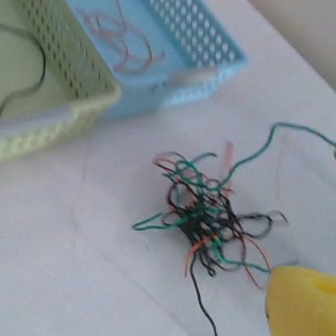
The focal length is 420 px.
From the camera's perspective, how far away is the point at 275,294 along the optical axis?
0.096 m

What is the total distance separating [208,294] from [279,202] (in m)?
0.171

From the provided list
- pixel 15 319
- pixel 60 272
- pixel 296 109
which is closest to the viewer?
pixel 15 319

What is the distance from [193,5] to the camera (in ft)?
1.870

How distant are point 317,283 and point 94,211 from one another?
34.6 cm

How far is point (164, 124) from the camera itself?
0.525 metres

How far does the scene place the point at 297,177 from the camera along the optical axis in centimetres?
58.8

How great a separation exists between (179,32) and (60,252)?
36.7cm

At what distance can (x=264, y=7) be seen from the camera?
81.9cm

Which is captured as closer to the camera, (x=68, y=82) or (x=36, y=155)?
(x=36, y=155)

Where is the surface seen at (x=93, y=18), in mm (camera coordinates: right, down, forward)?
(-104, -209, 562)

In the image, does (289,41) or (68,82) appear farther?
(289,41)

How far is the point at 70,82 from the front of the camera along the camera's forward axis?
0.464 metres

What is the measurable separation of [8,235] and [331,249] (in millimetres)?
383

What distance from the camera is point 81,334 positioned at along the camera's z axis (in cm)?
35.4

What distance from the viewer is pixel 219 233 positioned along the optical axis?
46.4cm

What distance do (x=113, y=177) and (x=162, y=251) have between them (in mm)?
92

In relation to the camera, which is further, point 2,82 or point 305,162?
point 305,162

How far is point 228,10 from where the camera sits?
750 millimetres

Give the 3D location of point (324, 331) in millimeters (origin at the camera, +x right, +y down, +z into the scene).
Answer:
(26, 28, 77)

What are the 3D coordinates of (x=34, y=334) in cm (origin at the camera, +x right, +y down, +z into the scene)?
(-10.8, 13.4, 33.6)

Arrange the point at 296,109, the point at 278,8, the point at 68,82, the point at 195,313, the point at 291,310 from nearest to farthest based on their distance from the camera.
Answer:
1. the point at 291,310
2. the point at 195,313
3. the point at 68,82
4. the point at 296,109
5. the point at 278,8

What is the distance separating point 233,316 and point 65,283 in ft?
0.562
